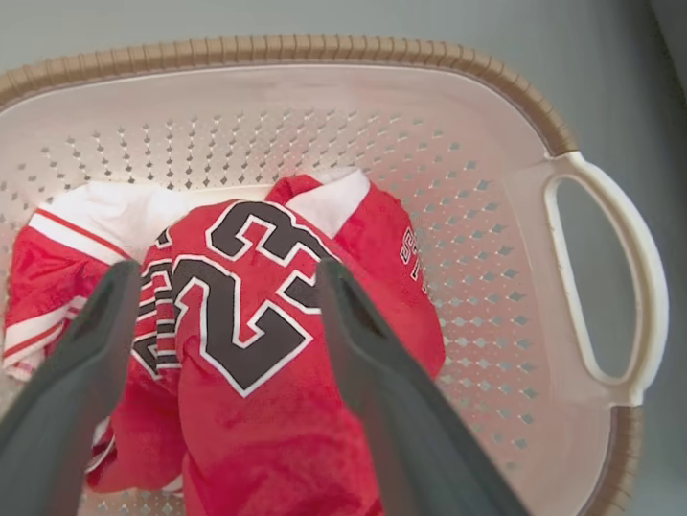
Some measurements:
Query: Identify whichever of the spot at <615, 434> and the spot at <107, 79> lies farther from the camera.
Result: Out of the spot at <615, 434> and the spot at <107, 79>, the one further from the camera is the spot at <615, 434>.
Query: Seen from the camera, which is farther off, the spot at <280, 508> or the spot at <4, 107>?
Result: Of the pair the spot at <280, 508> and the spot at <4, 107>, the one farther out is the spot at <280, 508>.
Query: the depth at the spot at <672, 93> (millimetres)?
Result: From the lens, the spot at <672, 93> is about 491 millimeters away.
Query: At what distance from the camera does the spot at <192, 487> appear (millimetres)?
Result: The spot at <192, 487> is at a depth of 193 millimeters.
